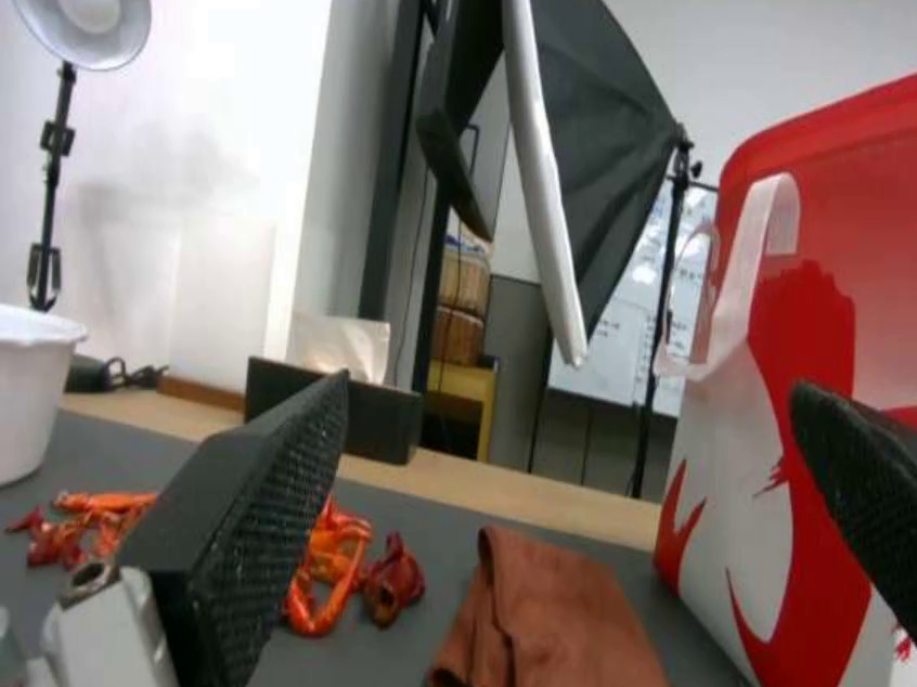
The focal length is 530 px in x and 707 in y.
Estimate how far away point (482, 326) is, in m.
2.76
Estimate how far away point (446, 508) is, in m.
0.59
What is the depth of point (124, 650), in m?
0.06
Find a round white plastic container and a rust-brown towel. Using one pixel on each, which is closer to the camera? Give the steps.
Round white plastic container: at (38, 344), depth ≈ 39.2 cm
Rust-brown towel: at (546, 647), depth ≈ 31.6 cm
Depths: 31.6 < 39.2
Closer to the camera: rust-brown towel
